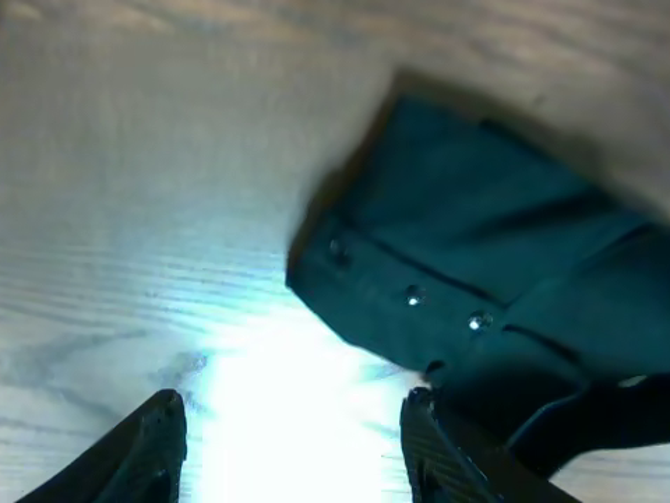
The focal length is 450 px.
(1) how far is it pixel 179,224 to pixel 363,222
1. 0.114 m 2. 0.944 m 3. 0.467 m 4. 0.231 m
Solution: 1
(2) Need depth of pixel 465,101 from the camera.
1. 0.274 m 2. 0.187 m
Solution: 1
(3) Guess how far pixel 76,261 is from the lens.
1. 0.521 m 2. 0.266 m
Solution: 2
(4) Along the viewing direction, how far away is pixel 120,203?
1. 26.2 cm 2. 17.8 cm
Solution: 1
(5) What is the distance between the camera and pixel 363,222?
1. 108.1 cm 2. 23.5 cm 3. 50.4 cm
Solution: 2
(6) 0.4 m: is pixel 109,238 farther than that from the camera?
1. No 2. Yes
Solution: 1
